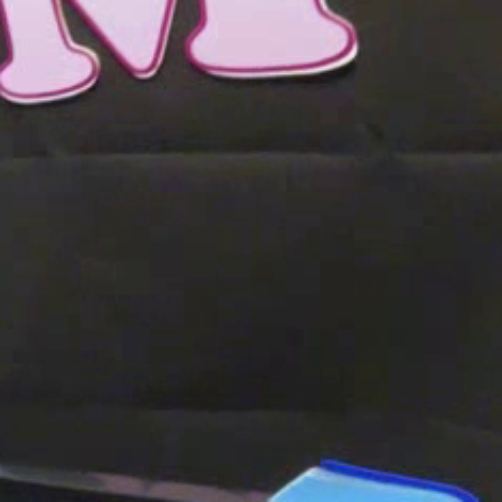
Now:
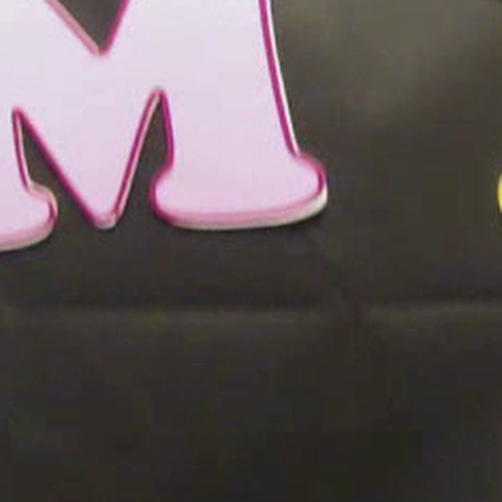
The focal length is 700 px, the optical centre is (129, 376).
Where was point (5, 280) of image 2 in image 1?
[56, 130]
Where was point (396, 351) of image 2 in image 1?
[429, 198]
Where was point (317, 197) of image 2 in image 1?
[348, 51]
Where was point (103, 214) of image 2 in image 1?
[143, 67]
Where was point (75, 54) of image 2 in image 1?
out of view
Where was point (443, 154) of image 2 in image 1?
[473, 17]
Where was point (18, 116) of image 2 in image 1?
out of view
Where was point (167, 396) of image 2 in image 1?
[216, 235]
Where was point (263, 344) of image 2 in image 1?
[303, 189]
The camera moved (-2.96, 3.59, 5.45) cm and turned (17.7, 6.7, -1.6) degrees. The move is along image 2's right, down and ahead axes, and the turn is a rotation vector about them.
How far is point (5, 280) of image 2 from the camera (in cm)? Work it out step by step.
In image 1: (56, 130)
Lens distortion: too large to triangulate
Depth by eye ≈ 65.1 cm
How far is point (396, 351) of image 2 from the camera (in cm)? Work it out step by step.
In image 1: (429, 198)
Lens distortion: too large to triangulate
Depth by eye ≈ 59.0 cm
